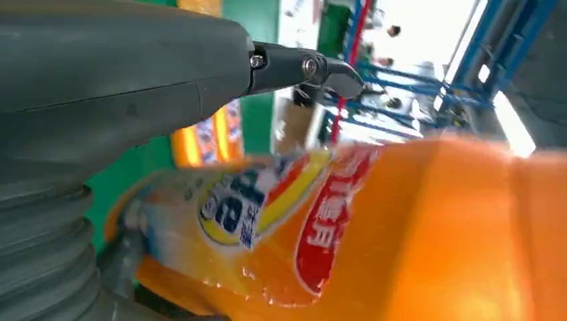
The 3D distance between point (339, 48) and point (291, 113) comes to 142 cm.
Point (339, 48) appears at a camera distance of 223 cm.
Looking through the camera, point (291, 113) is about 106 cm away.
